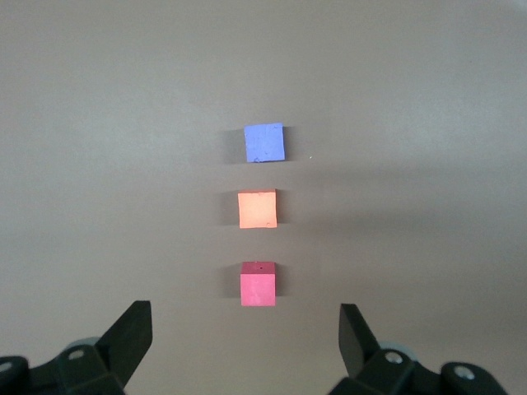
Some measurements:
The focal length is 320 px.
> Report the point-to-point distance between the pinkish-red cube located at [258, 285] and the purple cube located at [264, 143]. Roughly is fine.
243 millimeters
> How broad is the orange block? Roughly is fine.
61 millimeters
